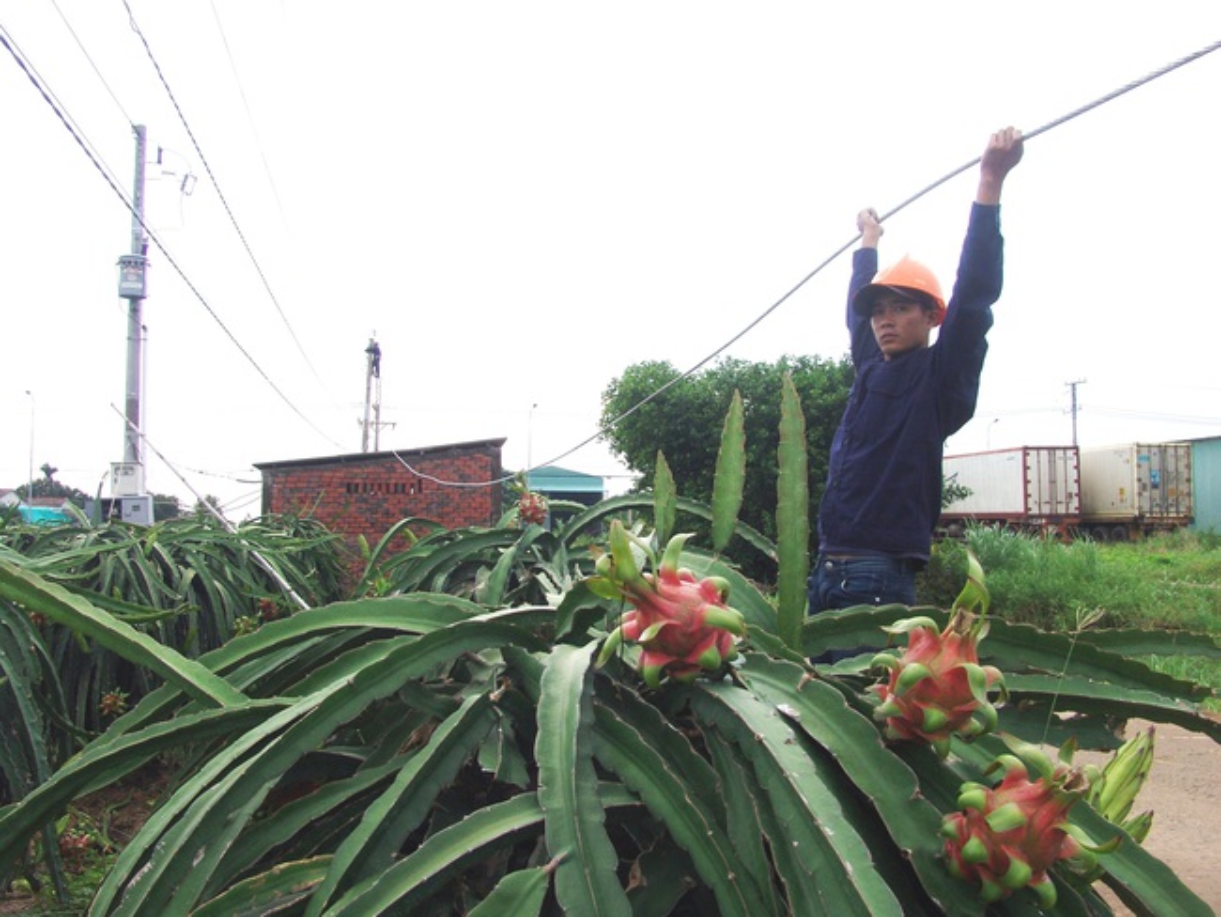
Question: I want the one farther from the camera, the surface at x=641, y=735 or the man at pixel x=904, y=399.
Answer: Probably the man at pixel x=904, y=399.

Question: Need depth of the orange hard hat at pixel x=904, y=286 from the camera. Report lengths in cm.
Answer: Depth: 372.6 cm.

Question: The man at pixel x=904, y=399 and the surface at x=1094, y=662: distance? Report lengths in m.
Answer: About 1.574 m.

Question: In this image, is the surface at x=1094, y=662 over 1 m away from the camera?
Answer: yep

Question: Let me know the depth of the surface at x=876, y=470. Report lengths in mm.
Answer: Maybe 3724 mm.

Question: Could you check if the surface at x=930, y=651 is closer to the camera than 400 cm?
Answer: yep

